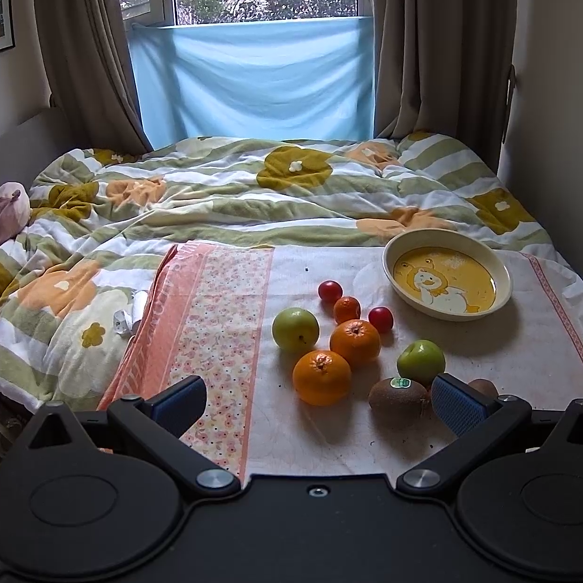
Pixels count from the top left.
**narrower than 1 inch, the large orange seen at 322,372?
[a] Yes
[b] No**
b

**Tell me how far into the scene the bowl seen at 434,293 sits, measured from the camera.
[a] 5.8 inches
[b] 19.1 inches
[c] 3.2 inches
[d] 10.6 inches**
b

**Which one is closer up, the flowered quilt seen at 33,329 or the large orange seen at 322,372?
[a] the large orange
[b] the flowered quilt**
a

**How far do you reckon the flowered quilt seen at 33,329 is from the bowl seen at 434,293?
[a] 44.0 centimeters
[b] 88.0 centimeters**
b

